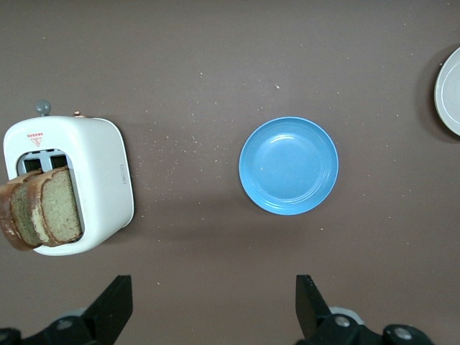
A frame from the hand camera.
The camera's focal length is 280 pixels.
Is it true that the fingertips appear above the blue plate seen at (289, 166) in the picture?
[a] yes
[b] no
[b]
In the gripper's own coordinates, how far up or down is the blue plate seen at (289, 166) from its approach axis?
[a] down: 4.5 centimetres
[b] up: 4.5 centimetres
[b]
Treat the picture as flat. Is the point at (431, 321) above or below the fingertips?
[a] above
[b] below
[b]
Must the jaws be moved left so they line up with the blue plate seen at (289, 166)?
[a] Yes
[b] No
[b]
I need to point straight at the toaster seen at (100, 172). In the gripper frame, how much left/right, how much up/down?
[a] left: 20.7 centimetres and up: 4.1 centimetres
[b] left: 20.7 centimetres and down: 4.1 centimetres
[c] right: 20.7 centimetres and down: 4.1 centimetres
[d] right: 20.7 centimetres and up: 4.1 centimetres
[a]
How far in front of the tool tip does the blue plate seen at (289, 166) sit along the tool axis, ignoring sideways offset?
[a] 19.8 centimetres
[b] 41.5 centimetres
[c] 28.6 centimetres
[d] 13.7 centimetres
[b]
